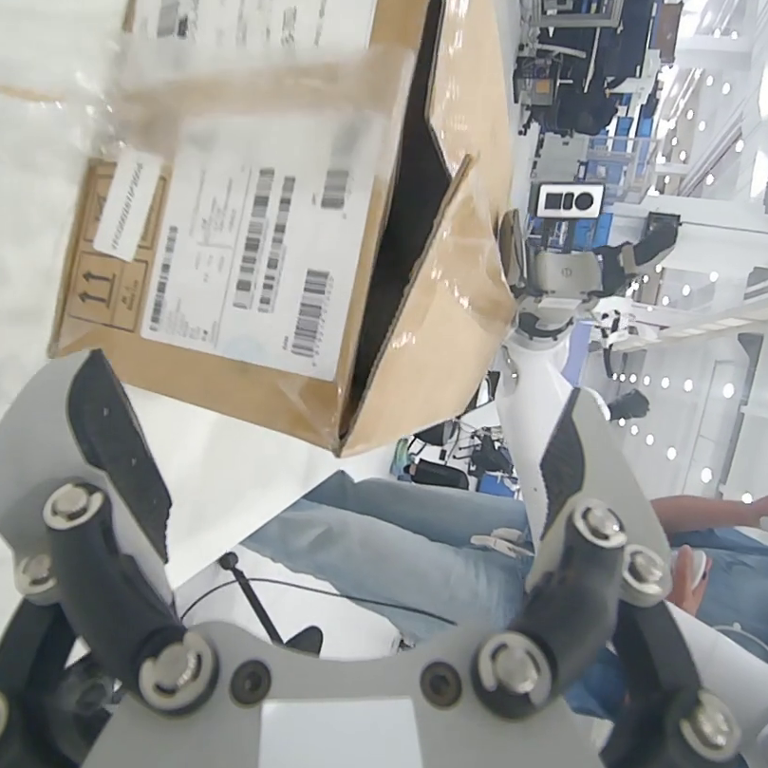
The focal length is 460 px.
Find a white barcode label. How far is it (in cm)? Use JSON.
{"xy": [307, 333], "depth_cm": 18.5}
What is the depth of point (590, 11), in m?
3.856
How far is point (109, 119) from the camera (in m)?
0.229
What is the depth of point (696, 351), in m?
7.062
